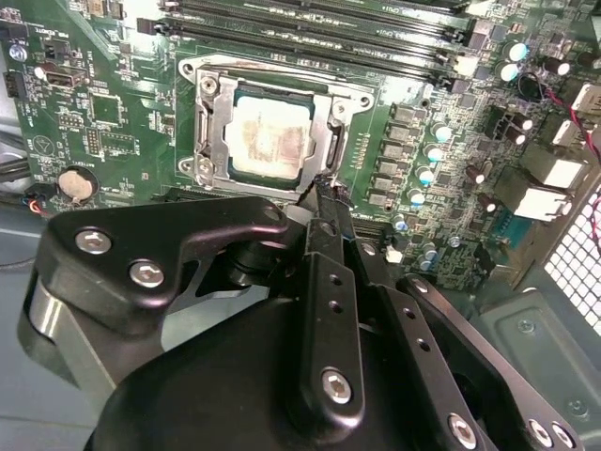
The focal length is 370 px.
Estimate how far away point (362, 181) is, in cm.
22.3
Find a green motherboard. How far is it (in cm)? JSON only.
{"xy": [385, 89], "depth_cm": 19.5}
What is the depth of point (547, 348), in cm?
18.0
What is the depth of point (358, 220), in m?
0.24
